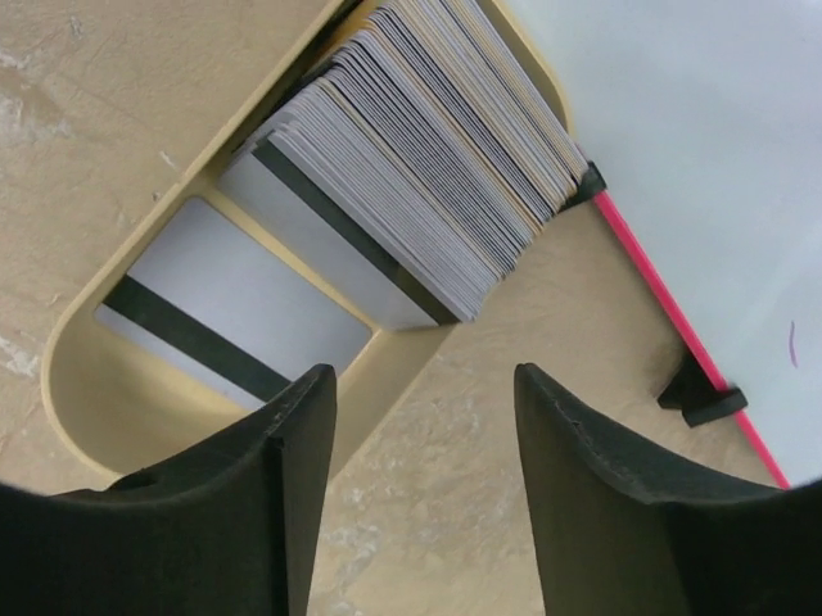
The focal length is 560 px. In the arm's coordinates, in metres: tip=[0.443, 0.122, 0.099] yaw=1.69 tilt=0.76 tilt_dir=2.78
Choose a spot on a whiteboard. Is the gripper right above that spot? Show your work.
Whiteboard: at (769, 109)
Spot straight below the gripper: (344, 312)
Offset right in the picture: about 0.141 m
Offset up in the picture: about 0.077 m
Picture right, in the arm's axes = (cos(yaw), sin(yaw)) = (cos(1.69), sin(1.69)) = (-0.119, 0.993)
Picture up, in the arm's axes = (-sin(yaw), cos(yaw)) = (-0.993, -0.119)
Move = offset right * picture right + offset up * picture up = 0.141 * (-0.119, 0.993) + 0.077 * (-0.993, -0.119) = (-0.093, 0.131) m
Goal = tip + move = (0.443, 0.122) + (-0.093, 0.131) = (0.350, 0.253) m
Length of the move = sqrt((-0.093)^2 + 0.131^2) = 0.161 m
Lined up (within 0.02 m)? 0.161 >= 0.02, so no
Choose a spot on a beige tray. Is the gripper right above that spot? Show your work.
Beige tray: at (130, 410)
Spot straight below the gripper: (344, 312)
Offset right in the picture: about -0.079 m
Offset up in the picture: about -0.030 m
Picture right, in the arm's axes = (cos(yaw), sin(yaw)) = (cos(1.69), sin(1.69)) = (-0.119, 0.993)
Picture up, in the arm's axes = (-sin(yaw), cos(yaw)) = (-0.993, -0.119)
Move = offset right * picture right + offset up * picture up = -0.079 * (-0.119, 0.993) + (-0.030) * (-0.993, -0.119) = (0.039, -0.075) m
Goal = tip + move = (0.443, 0.122) + (0.039, -0.075) = (0.482, 0.047) m
Length of the move = sqrt(0.039^2 + (-0.075)^2) = 0.085 m
Lined up (within 0.02 m)? 0.085 >= 0.02, so no
